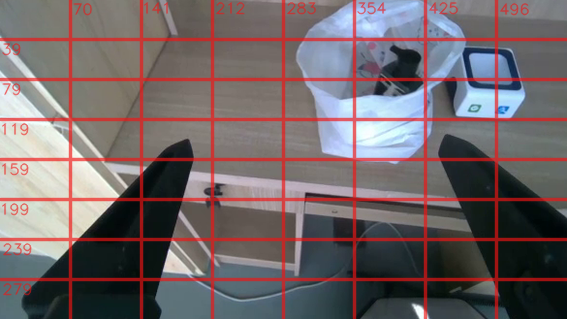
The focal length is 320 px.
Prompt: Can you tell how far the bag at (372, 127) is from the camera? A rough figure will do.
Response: 17 inches

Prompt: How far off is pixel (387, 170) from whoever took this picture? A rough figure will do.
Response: 19 inches

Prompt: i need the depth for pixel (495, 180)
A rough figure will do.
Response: 4 inches

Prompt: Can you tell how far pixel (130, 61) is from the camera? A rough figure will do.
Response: 21 inches

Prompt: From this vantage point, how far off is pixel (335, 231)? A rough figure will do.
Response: 45 inches

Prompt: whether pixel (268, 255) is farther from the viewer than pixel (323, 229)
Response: no

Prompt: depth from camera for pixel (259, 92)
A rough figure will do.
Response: 23 inches

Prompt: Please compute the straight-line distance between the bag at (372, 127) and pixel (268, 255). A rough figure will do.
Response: 26 inches

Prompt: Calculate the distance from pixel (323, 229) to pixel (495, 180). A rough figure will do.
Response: 43 inches

